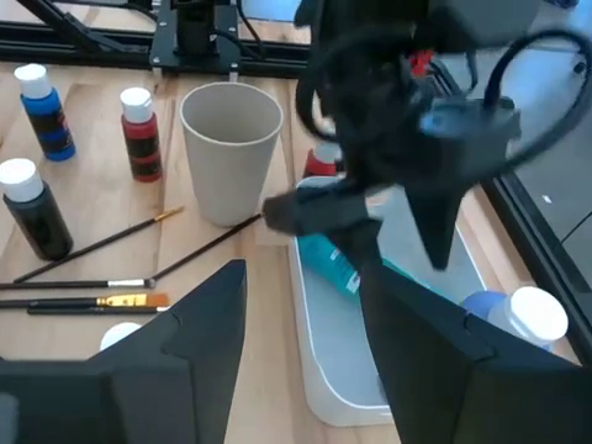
The blue bottle at column 42, row 104 stays put; if you carried the beige cup there, would you move it right or left across the image?
A: left
B: right
A
How should the beige cup at column 231, row 115 be displaced, using the camera's left/right, up/down and forward/back directions, so that it sits where the black bottle at column 27, row 196 is?
A: right 148 mm / up 81 mm / back 71 mm
B: right 148 mm / down 81 mm / back 71 mm
C: left 148 mm / up 81 mm / back 71 mm
D: left 148 mm / down 81 mm / back 71 mm
D
Does the black bottle at column 27, row 196 need to move down or up in the image so that it reaches the blue bottle at column 42, row 104?
A: up
B: down
A
Moving the gripper 690 mm ahead, are its fingertips left short of the blue bottle at column 42, row 104?
A: Yes
B: No
B
